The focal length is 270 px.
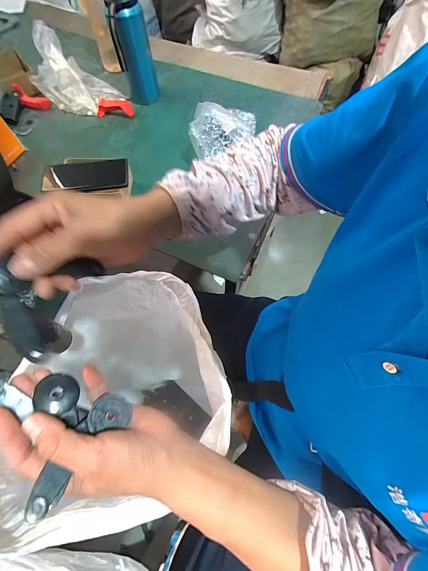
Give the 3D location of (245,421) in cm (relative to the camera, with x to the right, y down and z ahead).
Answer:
(6.2, 27.0, 54.0)

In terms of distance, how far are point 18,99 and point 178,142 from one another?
35.2 cm

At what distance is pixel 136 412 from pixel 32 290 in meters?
0.140

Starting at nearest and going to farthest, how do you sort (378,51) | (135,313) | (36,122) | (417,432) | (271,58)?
1. (417,432)
2. (135,313)
3. (36,122)
4. (378,51)
5. (271,58)

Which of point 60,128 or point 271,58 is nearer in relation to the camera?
point 60,128

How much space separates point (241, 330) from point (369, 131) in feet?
1.402

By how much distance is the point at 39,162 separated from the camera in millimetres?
588

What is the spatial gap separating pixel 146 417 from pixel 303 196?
11.85 inches

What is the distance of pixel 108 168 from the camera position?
0.521 m

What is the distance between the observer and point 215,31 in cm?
146.2

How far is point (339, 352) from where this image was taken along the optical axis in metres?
0.248

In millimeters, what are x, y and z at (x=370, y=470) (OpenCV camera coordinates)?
(124, 147, 215)

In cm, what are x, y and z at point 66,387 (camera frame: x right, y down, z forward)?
(-12.2, 8.5, 22.4)

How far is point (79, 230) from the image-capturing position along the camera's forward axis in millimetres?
214

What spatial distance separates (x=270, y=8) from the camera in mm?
1319

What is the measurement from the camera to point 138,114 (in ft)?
2.274

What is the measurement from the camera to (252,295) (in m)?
1.544

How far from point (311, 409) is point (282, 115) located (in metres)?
0.765

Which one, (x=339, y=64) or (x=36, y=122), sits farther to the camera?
(x=339, y=64)

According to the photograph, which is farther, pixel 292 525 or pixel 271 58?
pixel 271 58

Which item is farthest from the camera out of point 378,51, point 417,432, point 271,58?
point 271,58

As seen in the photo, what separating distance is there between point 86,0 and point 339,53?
122.4 cm

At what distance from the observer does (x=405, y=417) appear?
186 millimetres
